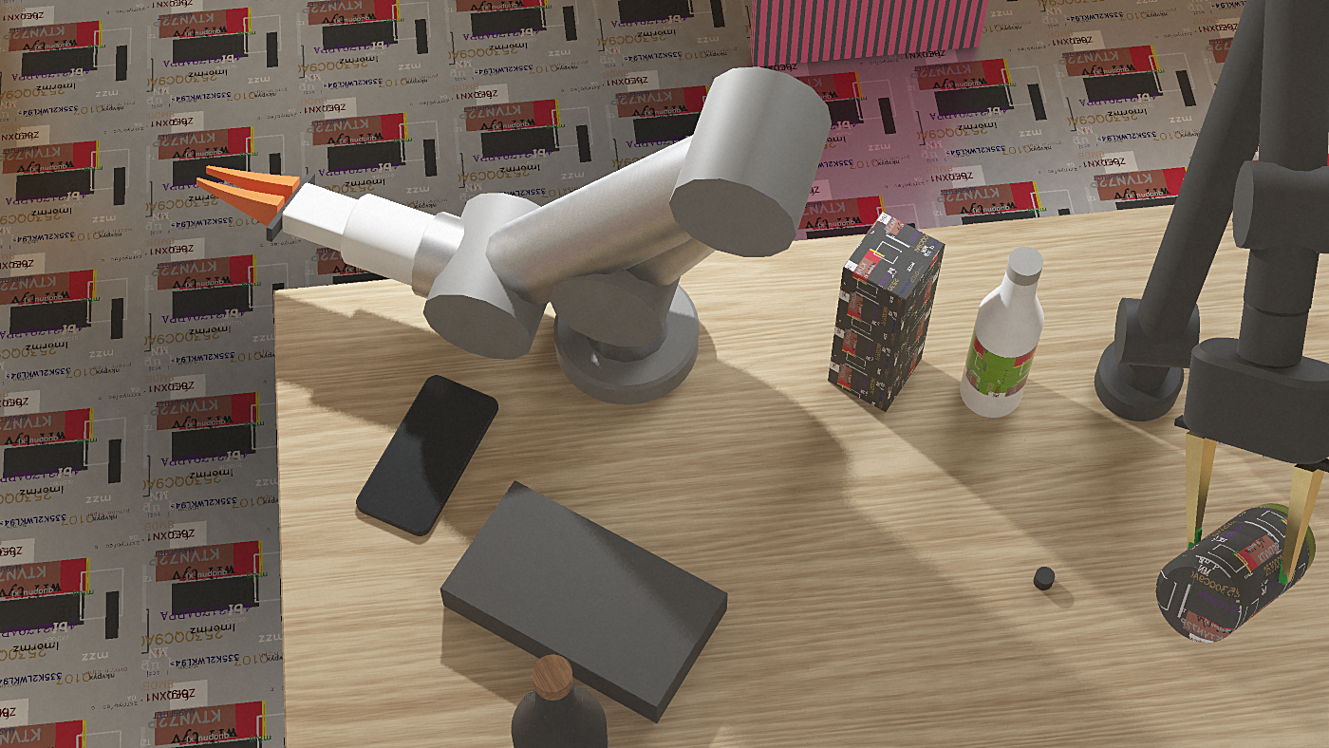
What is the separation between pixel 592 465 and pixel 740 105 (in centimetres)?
43.9

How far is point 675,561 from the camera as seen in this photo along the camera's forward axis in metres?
1.967

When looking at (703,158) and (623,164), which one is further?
(623,164)

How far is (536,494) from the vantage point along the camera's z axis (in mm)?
1957

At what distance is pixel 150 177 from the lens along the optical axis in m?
3.313

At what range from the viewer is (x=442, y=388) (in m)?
2.048

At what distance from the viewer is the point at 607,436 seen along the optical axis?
6.665 ft

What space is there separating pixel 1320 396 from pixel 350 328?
0.977 m

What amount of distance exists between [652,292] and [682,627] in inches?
11.76

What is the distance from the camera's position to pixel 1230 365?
1516 millimetres

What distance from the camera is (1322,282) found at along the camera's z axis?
211.6 centimetres

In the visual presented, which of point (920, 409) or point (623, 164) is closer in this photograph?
point (920, 409)

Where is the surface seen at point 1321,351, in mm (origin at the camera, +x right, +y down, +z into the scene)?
(641, -22, 2077)

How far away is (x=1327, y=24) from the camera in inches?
58.74

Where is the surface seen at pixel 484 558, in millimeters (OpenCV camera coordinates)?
(-162, 167, 1925)

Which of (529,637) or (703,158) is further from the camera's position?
(529,637)

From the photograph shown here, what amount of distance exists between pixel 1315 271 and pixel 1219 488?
0.552 metres
